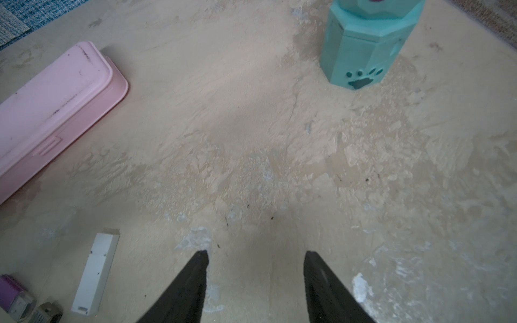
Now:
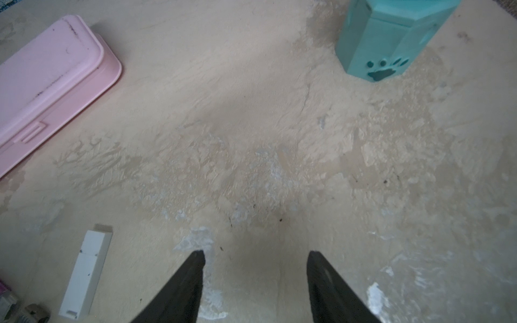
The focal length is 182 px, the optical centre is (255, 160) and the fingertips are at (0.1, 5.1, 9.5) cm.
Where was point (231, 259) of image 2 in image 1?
[228, 256]
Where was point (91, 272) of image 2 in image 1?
[100, 271]
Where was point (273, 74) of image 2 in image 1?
[264, 87]
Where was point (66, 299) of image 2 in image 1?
[77, 297]
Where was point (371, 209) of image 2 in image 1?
[354, 205]
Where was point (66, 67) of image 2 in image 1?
[79, 88]
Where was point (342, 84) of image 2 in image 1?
[326, 93]
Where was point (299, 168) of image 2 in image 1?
[289, 170]
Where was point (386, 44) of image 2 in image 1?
[360, 57]
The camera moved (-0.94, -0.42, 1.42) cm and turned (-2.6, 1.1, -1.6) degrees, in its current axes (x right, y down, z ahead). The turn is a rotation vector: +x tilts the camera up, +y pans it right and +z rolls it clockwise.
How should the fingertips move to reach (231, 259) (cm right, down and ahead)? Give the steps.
Match in image 1: (228, 256)
Lens distortion: small
Without the rotation = (228, 256) rotated by (2.6, -1.1, 1.6) degrees = (223, 245)
Parallax in y = 245 − 259 = -14 px
Pixels from centre = 245 − 160 = 85 px
Depth = (focal length × move down − pixels from centre × move ahead) ÷ parallax = (182 × (-0.42) − 85 × 1.42) ÷ (-14) = (-76.44 − 120.7) ÷ (-14) = -197.14 ÷ (-14) = 14.1 cm
Right of the camera ≈ -1.8 cm
Down from the camera ≈ 7.2 cm
Offset = (right, down, depth) − fingertips = (-1.8, 7.2, 14.1) − (0.1, 5.1, 9.5) = (-1.9, 2.1, 4.6) cm
Between the fingers? no
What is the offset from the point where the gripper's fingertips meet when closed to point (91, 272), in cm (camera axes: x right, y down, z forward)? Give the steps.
Match in image 1: (100, 271)
Lens distortion: small
Without the rotation = (100, 271) rotated by (2.6, -1.1, 1.6) degrees = (95, 257)
Parallax in y = 257 − 272 = -15 px
Pixels from centre = 257 − 160 = 97 px
Depth = (focal length × move down − pixels from centre × move ahead) ÷ parallax = (182 × (-0.42) − 97 × 1.42) ÷ (-15) = (-76.44 − 137.74) ÷ (-15) = -214.18 ÷ (-15) = 14.3 cm
Right of the camera ≈ -13.0 cm
Down from the camera ≈ 8.3 cm
Offset = (right, down, depth) − fingertips = (-13.0, 8.3, 14.3) − (0.1, 5.1, 9.5) = (-13.1, 3.2, 4.8) cm
Between the fingers? no
